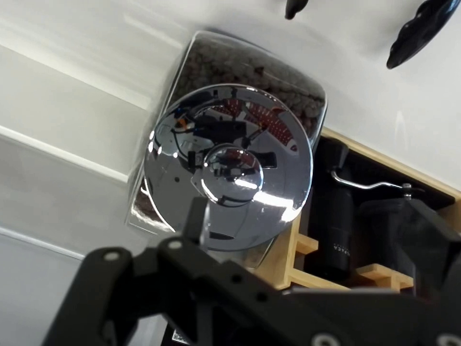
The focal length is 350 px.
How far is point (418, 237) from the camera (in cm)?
14.1
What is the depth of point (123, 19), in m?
0.36
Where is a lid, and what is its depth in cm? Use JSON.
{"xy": [227, 150], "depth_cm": 25.6}
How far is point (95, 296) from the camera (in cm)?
9.0
